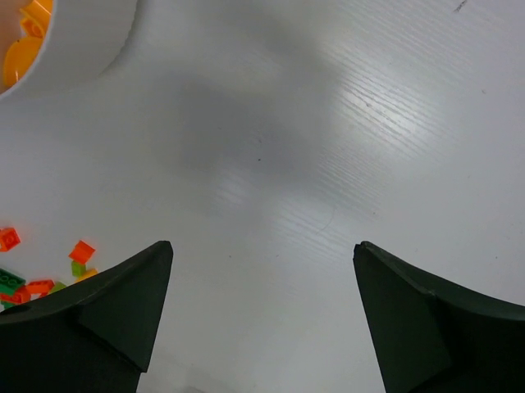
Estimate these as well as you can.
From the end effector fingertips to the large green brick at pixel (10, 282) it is 11.9 in.
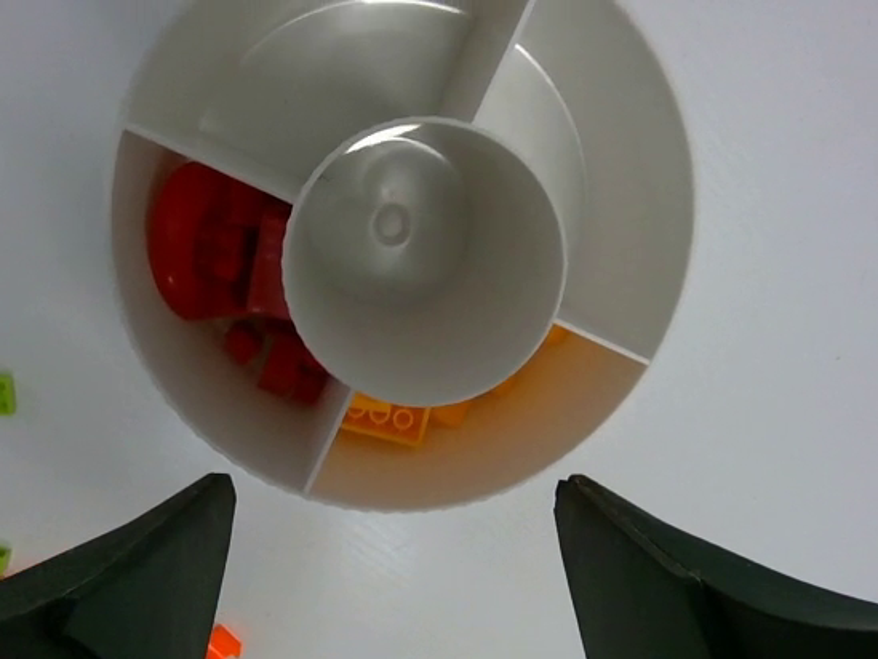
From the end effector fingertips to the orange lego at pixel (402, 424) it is 2.3 in.
